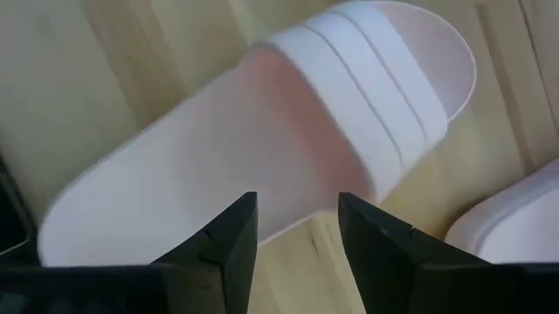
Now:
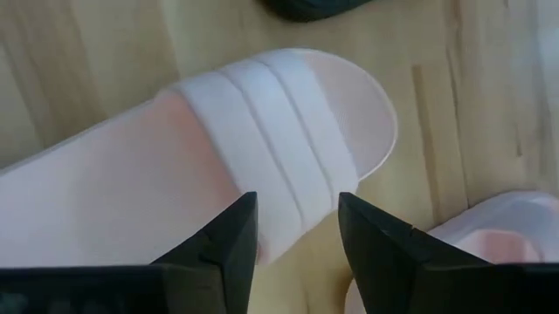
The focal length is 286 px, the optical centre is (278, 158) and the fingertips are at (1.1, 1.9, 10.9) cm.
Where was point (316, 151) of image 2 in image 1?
[405, 94]
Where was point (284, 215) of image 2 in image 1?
[385, 156]
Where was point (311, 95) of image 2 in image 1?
[391, 40]
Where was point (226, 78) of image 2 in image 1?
[311, 30]
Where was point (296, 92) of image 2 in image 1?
[377, 38]
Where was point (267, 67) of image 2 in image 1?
[345, 18]
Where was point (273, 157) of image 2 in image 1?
[368, 102]
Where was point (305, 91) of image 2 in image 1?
[385, 36]
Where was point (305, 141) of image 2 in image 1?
[393, 85]
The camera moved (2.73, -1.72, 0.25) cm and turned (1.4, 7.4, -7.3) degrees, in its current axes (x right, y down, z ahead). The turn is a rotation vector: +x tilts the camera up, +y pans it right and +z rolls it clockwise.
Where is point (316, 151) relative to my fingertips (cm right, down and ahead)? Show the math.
Same point in image 1: (405, 94)
Lens distortion: small
Without the rotation = (405, 94) rotated by (-1.4, -7.4, 7.3) degrees = (369, 118)
Parallax in x = 369 - 316 = 53 px
Pixels from centre = 369 - 278 = 91 px
Depth = (focal length * move right - pixels from centre * move ahead) / parallax = (286 * 2.73 - 91 * 0.25) / 53 = (780.78 - 22.75) / 53 = 758.03 / 53 = 14.3 cm
Right of the camera = (x - centre x) * depth / focal length = (316 - 278) * 14.3 / 286 = 1.9 cm
Down from the camera = (y - centre y) * depth / focal length = (151 - 158) * 14.3 / 286 = -0.4 cm
Offset = (right, down, depth) - fingertips = (1.9, -0.4, 14.3) - (1.1, 1.9, 10.9) = (0.8, -2.3, 3.4) cm
Between the fingers? no
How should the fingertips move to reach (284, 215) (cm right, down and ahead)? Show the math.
Same point in image 1: (385, 156)
Lens distortion: small
Without the rotation = (385, 156) rotated by (-1.4, -7.4, 7.3) degrees = (344, 174)
Parallax in x = 344 - 284 = 60 px
Pixels from centre = 344 - 278 = 66 px
Depth = (focal length * move right - pixels from centre * move ahead) / parallax = (286 * 2.73 - 66 * 0.25) / 60 = (780.78 - 16.5) / 60 = 764.28 / 60 = 12.7 cm
Right of the camera = (x - centre x) * depth / focal length = (284 - 278) * 12.7 / 286 = 0.3 cm
Down from the camera = (y - centre y) * depth / focal length = (215 - 158) * 12.7 / 286 = 2.5 cm
Offset = (right, down, depth) - fingertips = (0.3, 2.5, 12.7) - (1.1, 1.9, 10.9) = (-0.8, 0.6, 1.8) cm
Between the fingers? maybe
